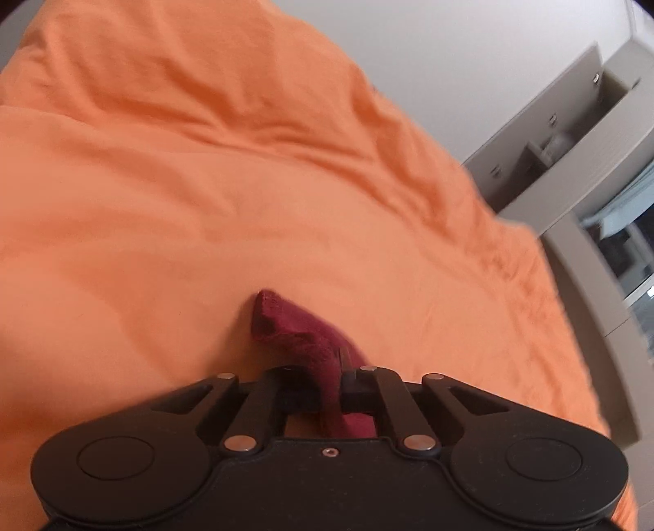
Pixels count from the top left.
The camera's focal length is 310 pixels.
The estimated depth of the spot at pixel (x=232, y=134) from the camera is 0.259 m.
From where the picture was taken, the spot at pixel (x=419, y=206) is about 0.511 m away.
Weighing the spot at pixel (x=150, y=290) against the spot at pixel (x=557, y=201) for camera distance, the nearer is the spot at pixel (x=150, y=290).
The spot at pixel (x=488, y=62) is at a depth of 1.046 m.
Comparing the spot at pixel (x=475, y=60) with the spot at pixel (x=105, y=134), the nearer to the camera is the spot at pixel (x=105, y=134).
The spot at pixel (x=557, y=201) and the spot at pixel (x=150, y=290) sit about 1.930 m from each other.
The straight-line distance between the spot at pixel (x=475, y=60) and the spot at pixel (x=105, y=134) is 1.541 m.
